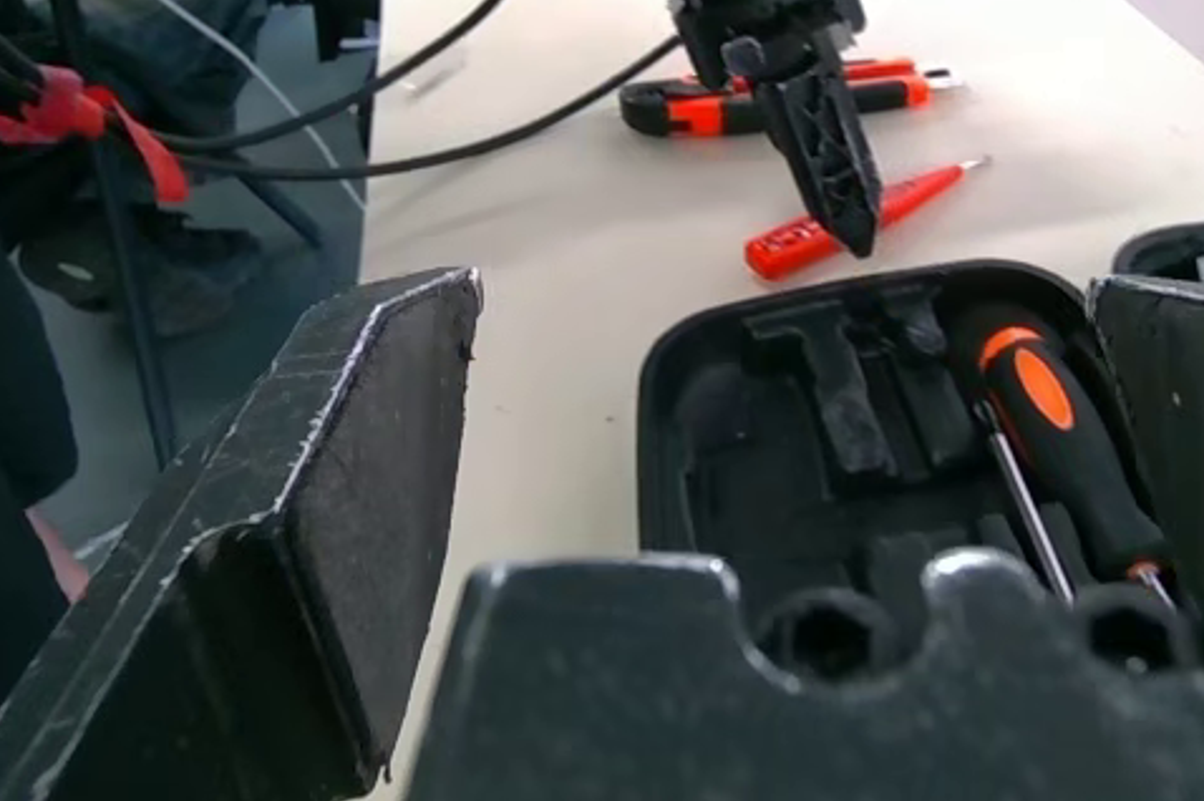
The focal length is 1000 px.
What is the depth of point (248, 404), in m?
0.067
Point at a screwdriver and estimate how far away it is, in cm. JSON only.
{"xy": [1049, 416], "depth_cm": 26.7}
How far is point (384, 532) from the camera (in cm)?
7.2
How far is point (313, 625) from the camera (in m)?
0.062
